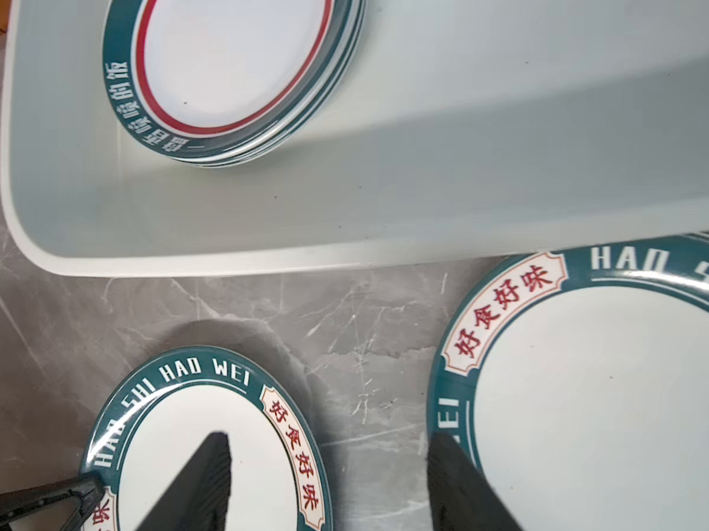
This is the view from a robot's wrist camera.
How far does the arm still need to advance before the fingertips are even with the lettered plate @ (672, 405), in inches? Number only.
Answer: 2.6
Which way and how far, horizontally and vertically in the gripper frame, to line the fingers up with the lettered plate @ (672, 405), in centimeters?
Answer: right: 16.1, then down: 6.4
